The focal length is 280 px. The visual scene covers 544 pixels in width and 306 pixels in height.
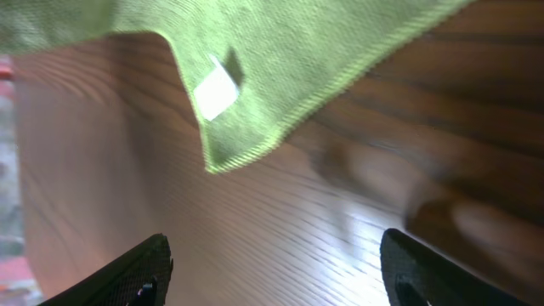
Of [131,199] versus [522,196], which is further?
[131,199]

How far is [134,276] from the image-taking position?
7.3 cm

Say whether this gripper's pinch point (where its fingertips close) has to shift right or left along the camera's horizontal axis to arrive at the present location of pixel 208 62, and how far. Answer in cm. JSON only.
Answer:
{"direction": "left", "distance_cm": 3.6}

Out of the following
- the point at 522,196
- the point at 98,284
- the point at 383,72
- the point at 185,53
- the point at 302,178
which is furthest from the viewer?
the point at 185,53

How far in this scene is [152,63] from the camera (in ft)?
0.684

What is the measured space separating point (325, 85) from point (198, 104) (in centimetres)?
8.8

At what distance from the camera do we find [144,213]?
236 mm

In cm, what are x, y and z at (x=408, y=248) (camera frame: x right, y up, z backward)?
(4.0, -2.8, -7.8)

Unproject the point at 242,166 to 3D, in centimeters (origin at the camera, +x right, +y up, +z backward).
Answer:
(-1.5, -0.8, -15.6)

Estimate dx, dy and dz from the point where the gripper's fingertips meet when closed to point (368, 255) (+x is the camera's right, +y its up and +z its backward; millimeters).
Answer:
(41, -8, -18)

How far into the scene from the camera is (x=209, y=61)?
16.2cm

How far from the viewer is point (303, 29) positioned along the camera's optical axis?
4.81 inches

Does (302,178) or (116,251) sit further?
(116,251)

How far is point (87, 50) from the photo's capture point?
11.43 inches

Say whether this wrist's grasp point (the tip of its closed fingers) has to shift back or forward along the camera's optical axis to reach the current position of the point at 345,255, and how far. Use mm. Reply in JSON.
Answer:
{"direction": "forward", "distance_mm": 25}

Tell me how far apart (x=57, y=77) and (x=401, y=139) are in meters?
0.436

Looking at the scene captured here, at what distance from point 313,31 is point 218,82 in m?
0.064

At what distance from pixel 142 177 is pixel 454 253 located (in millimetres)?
222

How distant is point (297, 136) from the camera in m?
0.130

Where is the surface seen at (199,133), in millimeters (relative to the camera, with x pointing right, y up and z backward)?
(-45, 12, -179)

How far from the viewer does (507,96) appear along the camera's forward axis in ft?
0.267

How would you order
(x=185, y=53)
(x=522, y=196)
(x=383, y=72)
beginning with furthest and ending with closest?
1. (x=185, y=53)
2. (x=383, y=72)
3. (x=522, y=196)

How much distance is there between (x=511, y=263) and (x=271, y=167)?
0.318 ft

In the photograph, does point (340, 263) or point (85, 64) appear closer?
point (340, 263)

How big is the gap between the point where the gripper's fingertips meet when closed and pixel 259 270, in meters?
0.067

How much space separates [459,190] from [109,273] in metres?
0.106

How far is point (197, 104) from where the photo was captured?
0.173 m
